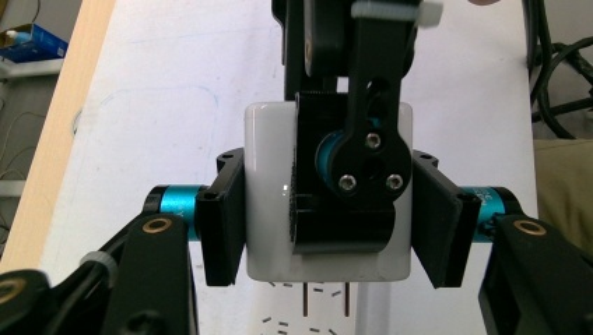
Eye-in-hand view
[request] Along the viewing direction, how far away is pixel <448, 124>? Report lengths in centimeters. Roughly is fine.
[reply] 27 centimeters.
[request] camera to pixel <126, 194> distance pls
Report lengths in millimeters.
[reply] 342 millimeters.
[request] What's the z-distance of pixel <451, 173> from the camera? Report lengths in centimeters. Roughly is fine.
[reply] 26 centimeters.
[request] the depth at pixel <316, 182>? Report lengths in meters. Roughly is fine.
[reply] 0.07 meters.
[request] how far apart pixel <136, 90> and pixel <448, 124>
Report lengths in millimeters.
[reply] 356 millimeters.
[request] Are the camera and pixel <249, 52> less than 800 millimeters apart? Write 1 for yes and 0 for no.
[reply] 1
